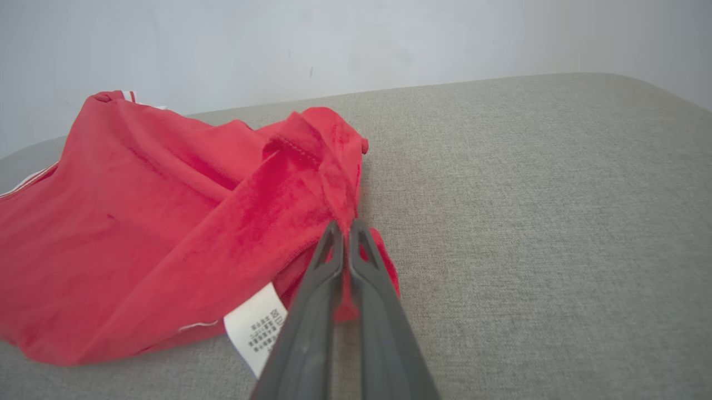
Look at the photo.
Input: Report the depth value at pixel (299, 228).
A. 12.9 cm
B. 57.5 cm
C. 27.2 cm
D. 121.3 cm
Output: A
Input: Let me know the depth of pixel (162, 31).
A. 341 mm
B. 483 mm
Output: B
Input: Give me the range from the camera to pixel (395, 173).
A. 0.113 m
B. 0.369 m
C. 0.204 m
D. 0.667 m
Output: C
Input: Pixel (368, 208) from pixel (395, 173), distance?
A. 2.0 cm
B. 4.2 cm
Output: B
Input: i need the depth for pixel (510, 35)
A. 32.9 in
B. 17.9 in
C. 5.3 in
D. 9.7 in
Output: B
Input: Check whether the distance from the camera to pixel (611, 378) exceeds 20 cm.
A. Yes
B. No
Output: B
